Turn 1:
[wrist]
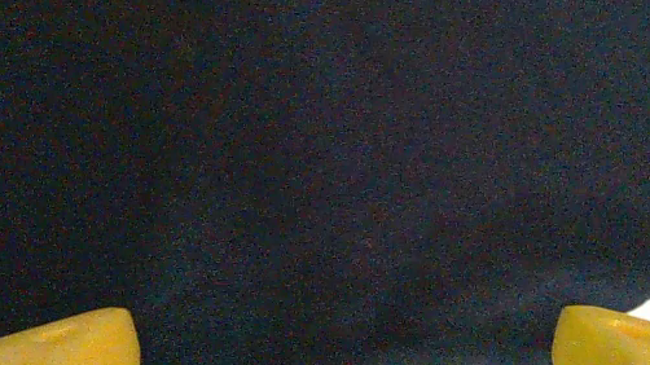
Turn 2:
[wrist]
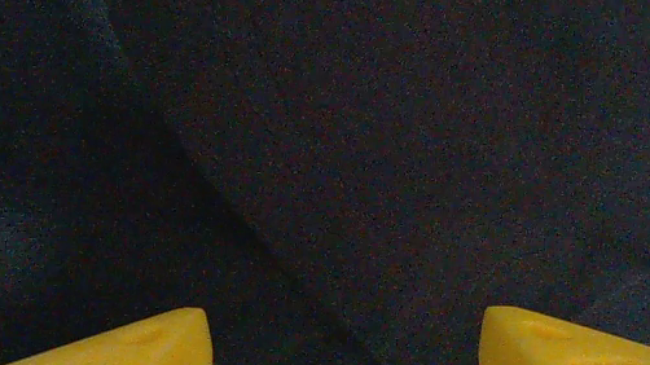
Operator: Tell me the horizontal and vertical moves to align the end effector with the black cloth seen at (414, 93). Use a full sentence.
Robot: For the TCP to aim directly at the black cloth seen at (414, 93), the required in-plane correction is 1.8 cm right and 2.7 cm up.
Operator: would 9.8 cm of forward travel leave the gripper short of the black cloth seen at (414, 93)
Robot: no
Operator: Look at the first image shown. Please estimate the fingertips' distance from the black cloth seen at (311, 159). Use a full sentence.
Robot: The black cloth seen at (311, 159) sits 6.3 cm from the gripper's fingertips.
